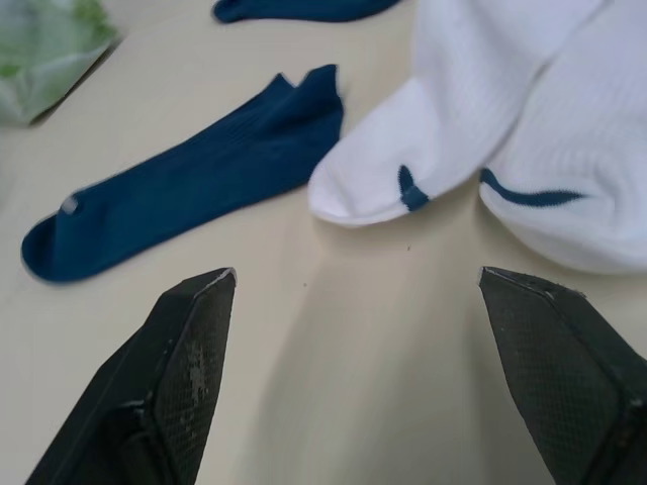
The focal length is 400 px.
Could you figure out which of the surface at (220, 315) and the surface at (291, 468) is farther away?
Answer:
surface at (291, 468)
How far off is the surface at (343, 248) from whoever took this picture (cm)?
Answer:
16.8
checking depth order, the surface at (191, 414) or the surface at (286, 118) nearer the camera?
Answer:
surface at (191, 414)
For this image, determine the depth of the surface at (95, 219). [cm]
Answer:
23.9
